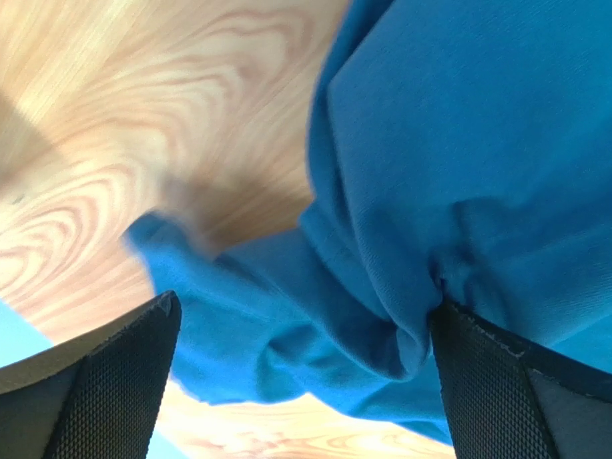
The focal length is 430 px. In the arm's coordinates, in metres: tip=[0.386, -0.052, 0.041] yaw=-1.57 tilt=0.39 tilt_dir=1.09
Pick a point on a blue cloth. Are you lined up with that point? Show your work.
Blue cloth: at (517, 125)
Spot straight below the gripper: (304, 297)
Gap right in the picture ≈ 0.051 m
Gap up in the picture ≈ 0.063 m
Picture right, in the arm's axes = (cos(yaw), sin(yaw)) = (cos(-1.57), sin(-1.57)) = (0.001, -1.000)
Picture up, in the arm's axes = (-sin(yaw), cos(yaw)) = (1.000, 0.001)
Move = gap right × picture right + gap up × picture up = 0.051 × (0.001, -1.000) + 0.063 × (1.000, 0.001) = (0.063, -0.051) m
Goal = tip + move = (0.386, -0.052) + (0.063, -0.051) = (0.449, -0.103) m
Length of the move = √(0.063² + (-0.051)²) = 0.081 m
Lined up (within 0.02 m)? 0.081 ≥ 0.02, so no
